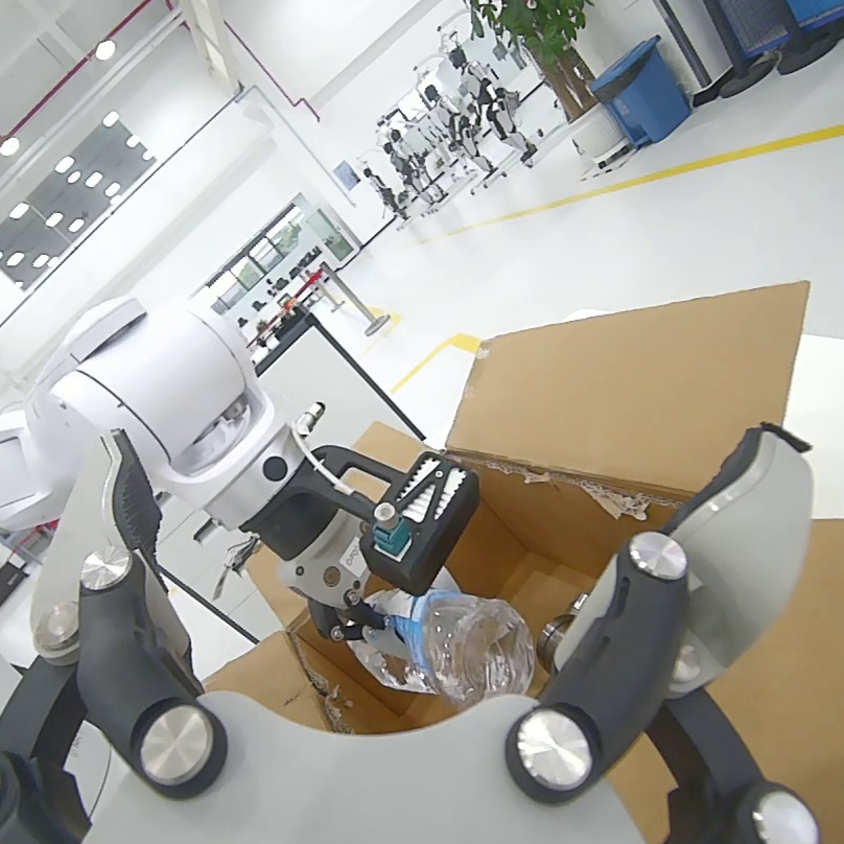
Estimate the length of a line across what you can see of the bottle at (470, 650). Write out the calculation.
Actual size ≈ 10.3 cm
Edges: (368, 628), (534, 665)
Size in pixels = sqrt((534 - 368)^2 + (665 - 628)^2) = 170 px
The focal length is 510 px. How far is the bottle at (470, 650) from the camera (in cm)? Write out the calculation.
Distance = focal length * actual size / size in pixels = 510 * 10.3 / 170 = 30.9 cm
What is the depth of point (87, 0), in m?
4.721
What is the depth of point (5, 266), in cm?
562.8
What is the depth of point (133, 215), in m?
5.613
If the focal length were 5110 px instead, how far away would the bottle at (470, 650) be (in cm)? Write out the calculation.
Distance = focal length * actual size / size in pixels = 5110 * 10.3 / 170 = 309.6 cm
